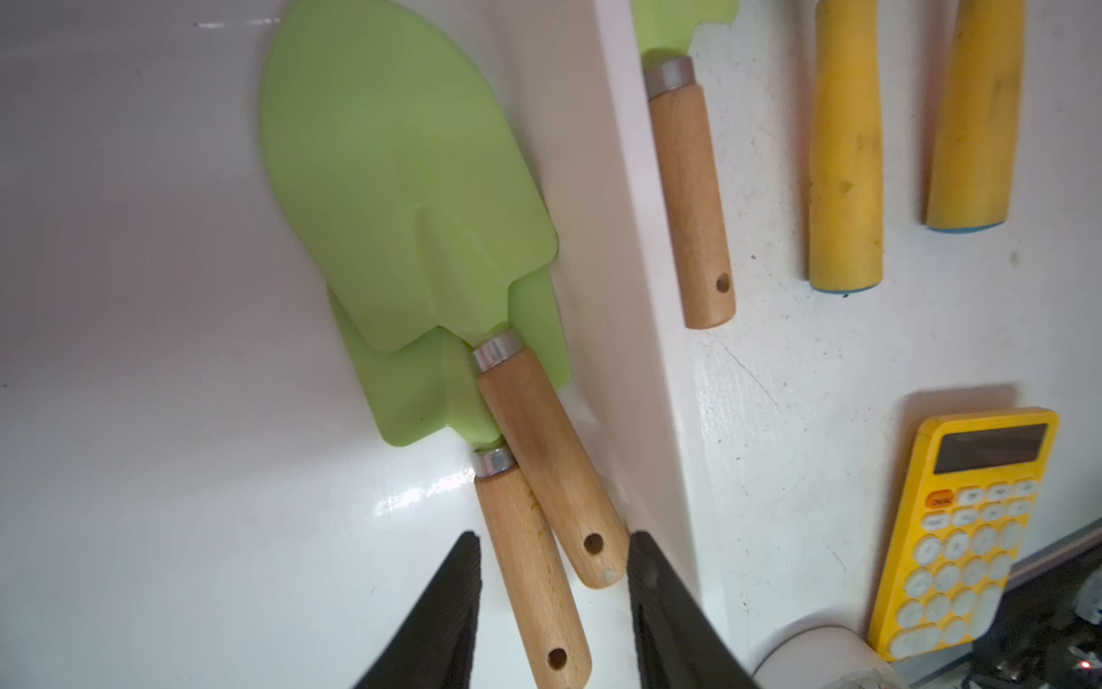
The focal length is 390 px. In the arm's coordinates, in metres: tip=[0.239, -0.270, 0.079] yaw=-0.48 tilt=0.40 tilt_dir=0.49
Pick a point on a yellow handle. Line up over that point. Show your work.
Yellow handle: pixel (847, 151)
Spot straight below the gripper: (526, 481)
Offset right in the image ≈ 0.120 m
Offset up in the image ≈ 0.107 m
Image right, in the arm's axes = (cos(yaw), sin(yaw)) = (cos(-0.48), sin(-0.48)) = (0.887, -0.462)
Image up, in the arm's axes = (-sin(yaw), cos(yaw)) = (0.462, 0.887)
Move = offset right · image right + offset up · image up = 0.120 · (0.887, -0.462) + 0.107 · (0.462, 0.887) = (0.156, 0.039) m
Target = tip + move = (0.239, -0.270) + (0.156, 0.039) = (0.395, -0.231) m
Length of the move = √(0.156² + 0.039²) = 0.161 m
Lined up before the move (within 0.02 m)? 0.161 ≥ 0.02, so no
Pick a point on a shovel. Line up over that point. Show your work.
Shovel: pixel (407, 194)
Spot straight below the gripper: (526, 481)
Offset right in the image ≈ -0.035 m
Offset up in the image ≈ 0.089 m
Image right, in the arm's axes = (cos(yaw), sin(yaw)) = (cos(-0.48), sin(-0.48)) = (0.887, -0.462)
Image up, in the arm's axes = (-sin(yaw), cos(yaw)) = (0.462, 0.887)
Move = offset right · image right + offset up · image up = -0.035 · (0.887, -0.462) + 0.089 · (0.462, 0.887) = (0.010, 0.095) m
Target = tip + move = (0.239, -0.270) + (0.010, 0.095) = (0.249, -0.175) m
Length of the move = √(0.010² + 0.095²) = 0.096 m
Lined up before the move (within 0.02 m)? 0.096 ≥ 0.02, so no
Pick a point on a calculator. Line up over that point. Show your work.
Calculator: pixel (977, 455)
Spot straight below the gripper: (526, 481)
Offset right in the image ≈ 0.227 m
Offset up in the image ≈ -0.018 m (measured parallel to the ground, though from here the point appears above the landing spot)
Image right, in the arm's axes = (cos(yaw), sin(yaw)) = (cos(-0.48), sin(-0.48)) = (0.887, -0.462)
Image up, in the arm's axes = (-sin(yaw), cos(yaw)) = (0.462, 0.887)
Move = offset right · image right + offset up · image up = 0.227 · (0.887, -0.462) + (-0.018) · (0.462, 0.887) = (0.193, -0.121) m
Target = tip + move = (0.239, -0.270) + (0.193, -0.121) = (0.432, -0.391) m
Length of the move = √(0.193² + (-0.121)²) = 0.228 m
Lined up before the move (within 0.02 m)? 0.228 ≥ 0.02, so no
